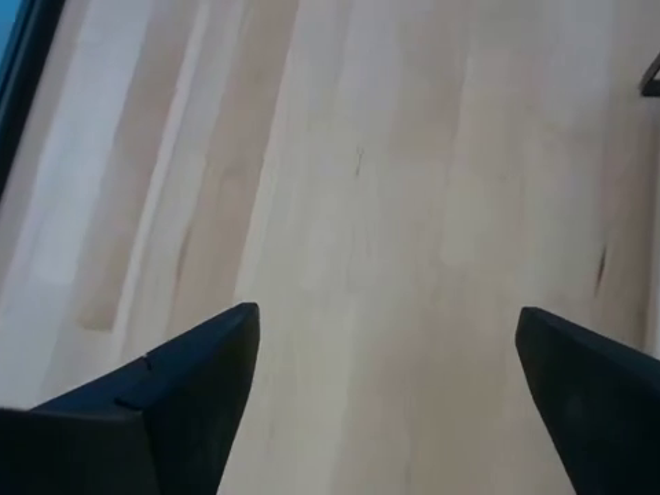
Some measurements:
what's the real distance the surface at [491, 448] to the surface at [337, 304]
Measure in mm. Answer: ~131 mm
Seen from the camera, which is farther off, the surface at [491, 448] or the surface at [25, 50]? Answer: the surface at [25, 50]
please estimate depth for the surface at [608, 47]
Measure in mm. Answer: ~295 mm
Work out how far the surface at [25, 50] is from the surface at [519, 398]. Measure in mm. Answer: ~498 mm
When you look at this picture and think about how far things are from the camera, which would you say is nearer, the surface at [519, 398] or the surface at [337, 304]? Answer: the surface at [519, 398]
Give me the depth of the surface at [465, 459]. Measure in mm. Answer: ~264 mm
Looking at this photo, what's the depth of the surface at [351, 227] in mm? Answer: ~314 mm
